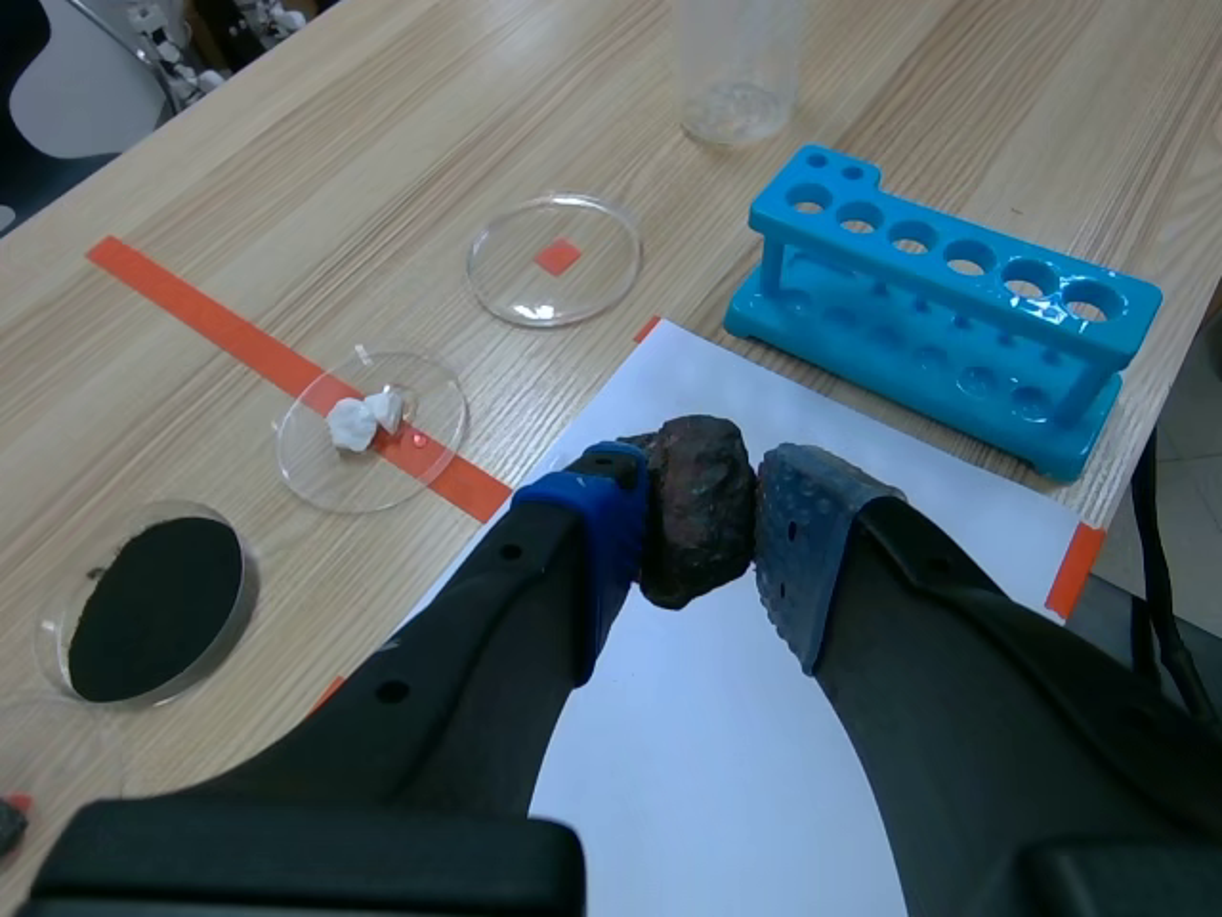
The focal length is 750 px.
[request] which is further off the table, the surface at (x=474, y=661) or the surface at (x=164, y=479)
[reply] surface at (x=474, y=661)
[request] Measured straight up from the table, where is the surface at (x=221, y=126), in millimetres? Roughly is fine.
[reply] 0
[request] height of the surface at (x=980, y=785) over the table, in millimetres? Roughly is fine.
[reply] 191
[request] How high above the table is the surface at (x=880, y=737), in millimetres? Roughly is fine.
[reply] 171
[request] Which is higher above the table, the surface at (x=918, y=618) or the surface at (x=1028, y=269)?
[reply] surface at (x=918, y=618)
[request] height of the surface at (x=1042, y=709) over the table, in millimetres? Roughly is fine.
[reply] 204
